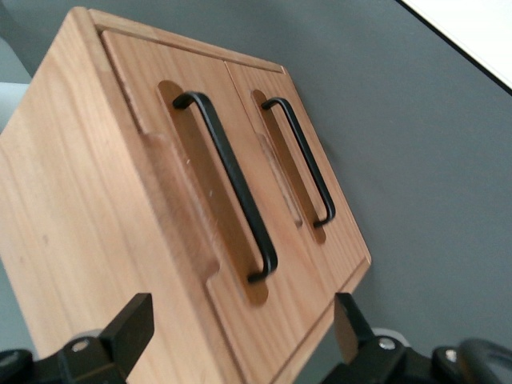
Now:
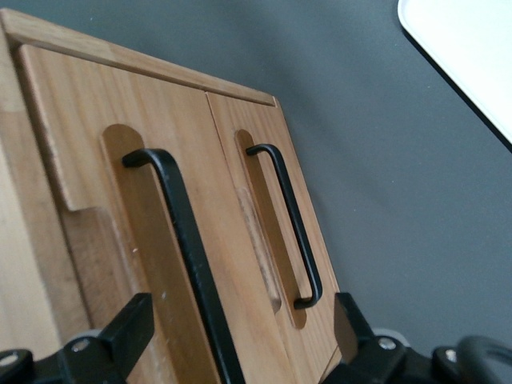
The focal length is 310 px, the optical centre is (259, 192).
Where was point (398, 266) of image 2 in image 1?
[405, 195]
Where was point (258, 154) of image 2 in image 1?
[272, 108]
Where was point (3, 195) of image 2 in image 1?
[106, 123]
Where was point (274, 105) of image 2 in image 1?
[282, 72]
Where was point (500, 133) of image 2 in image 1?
[477, 61]
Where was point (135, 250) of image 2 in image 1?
[188, 161]
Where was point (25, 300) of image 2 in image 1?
[125, 189]
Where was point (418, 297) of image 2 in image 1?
[426, 219]
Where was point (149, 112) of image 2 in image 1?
[185, 74]
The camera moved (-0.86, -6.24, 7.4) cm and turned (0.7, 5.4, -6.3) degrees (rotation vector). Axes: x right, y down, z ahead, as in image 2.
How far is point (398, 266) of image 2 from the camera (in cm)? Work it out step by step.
Same point in image 1: (405, 195)
Lens distortion: small
With the camera's turn undone = (405, 195) rotated by (-0.7, -5.4, 6.3) degrees = (369, 212)
Parallax in y = 212 - 266 = -54 px
Pixels from centre = 212 - 192 = 20 px
Depth = (focal length * move down - pixels from centre * move ahead) / parallax = (310 * (-6.24) - 20 * 7.4) / (-54) = (-1934.4 - 148) / (-54) = -2082.4 / (-54) = 38.6 cm
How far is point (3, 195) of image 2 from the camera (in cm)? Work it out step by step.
Same point in image 1: (106, 123)
Lens distortion: small
With the camera's turn undone = (106, 123) rotated by (-0.7, -5.4, 6.3) degrees = (77, 105)
Parallax in y = 105 - 195 = -90 px
Pixels from centre = 105 - 192 = -87 px
Depth = (focal length * move down - pixels from centre * move ahead) / parallax = (310 * (-6.24) - (-87) * 7.4) / (-90) = (-1934.4 - (-643.8)) / (-90) = -1290.6 / (-90) = 14.3 cm
